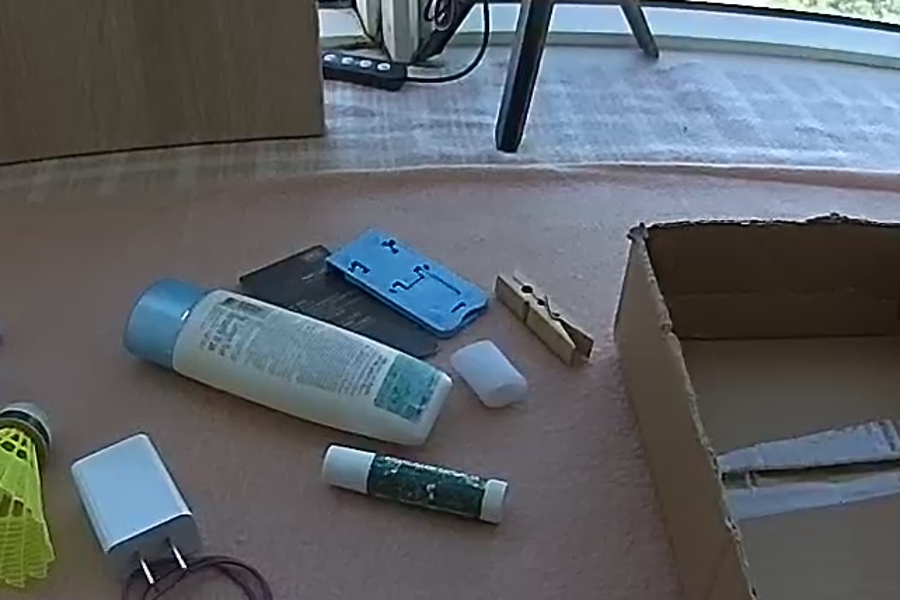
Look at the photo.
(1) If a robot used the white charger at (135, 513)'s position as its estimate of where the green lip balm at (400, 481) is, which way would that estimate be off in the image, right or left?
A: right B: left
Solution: B
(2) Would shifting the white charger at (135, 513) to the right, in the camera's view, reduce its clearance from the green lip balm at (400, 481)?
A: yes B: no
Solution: A
